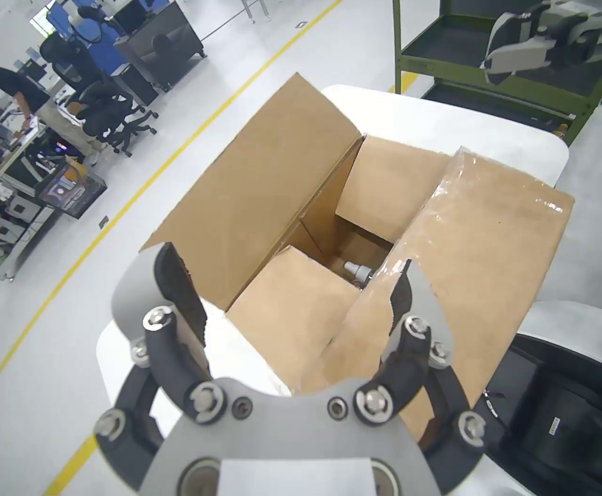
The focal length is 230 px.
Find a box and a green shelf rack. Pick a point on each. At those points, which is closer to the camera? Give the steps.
Box: pixel (262, 188), depth: about 29.4 cm
Green shelf rack: pixel (424, 46), depth: about 81.7 cm
Comparison: 29.4 < 81.7
Closer: box
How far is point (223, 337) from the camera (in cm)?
44.5
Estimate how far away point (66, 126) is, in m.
2.40
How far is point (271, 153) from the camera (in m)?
0.29
